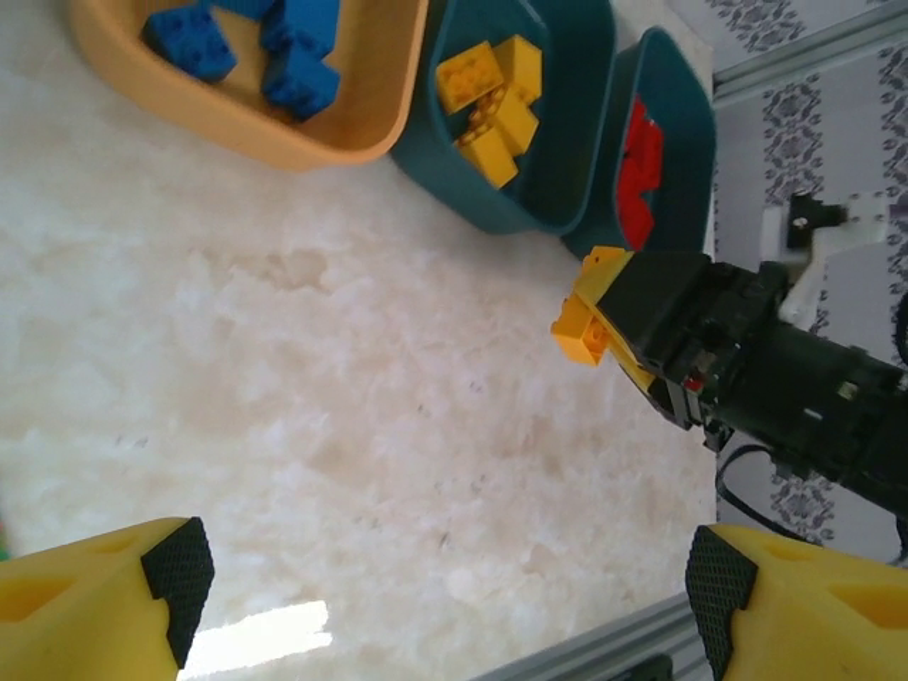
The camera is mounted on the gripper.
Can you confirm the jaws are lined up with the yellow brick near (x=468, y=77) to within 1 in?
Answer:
no
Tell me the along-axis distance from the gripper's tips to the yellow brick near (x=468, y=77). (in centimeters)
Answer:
38.1 cm
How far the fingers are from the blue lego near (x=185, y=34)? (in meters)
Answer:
0.289 m
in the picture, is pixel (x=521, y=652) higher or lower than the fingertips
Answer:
lower
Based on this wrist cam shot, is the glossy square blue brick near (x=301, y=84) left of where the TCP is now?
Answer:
yes
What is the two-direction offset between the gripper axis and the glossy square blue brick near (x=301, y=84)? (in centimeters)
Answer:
left 8.1 cm, up 6.7 cm
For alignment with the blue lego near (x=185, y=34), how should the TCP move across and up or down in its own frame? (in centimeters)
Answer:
left 13.1 cm, up 9.0 cm
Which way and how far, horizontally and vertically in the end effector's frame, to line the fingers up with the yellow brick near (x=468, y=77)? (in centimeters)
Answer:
right 1.4 cm, up 7.0 cm
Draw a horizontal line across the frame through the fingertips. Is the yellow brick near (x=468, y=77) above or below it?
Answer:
above
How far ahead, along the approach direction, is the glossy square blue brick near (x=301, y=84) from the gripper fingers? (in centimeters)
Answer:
26.5 cm
